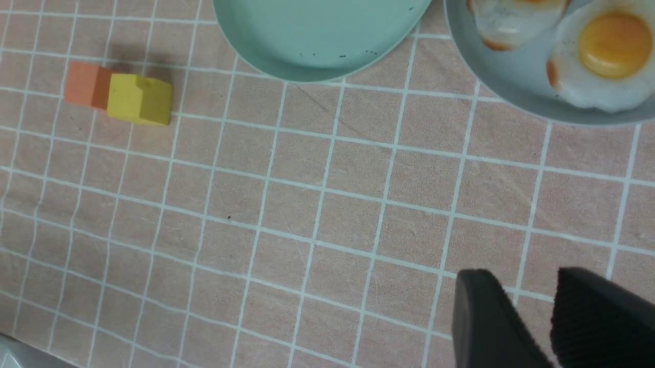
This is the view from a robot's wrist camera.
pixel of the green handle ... Green handle not visible
camera depth of the cloth seen at (307, 204) ... 351 mm
